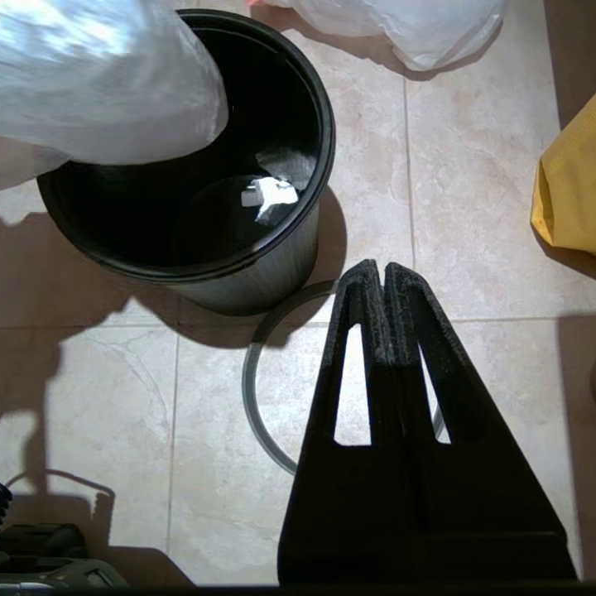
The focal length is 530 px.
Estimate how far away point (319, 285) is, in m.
0.69
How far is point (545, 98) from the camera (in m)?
0.74
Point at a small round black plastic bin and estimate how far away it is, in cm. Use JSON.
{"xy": [156, 220], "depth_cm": 65.2}
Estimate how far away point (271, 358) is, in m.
0.67
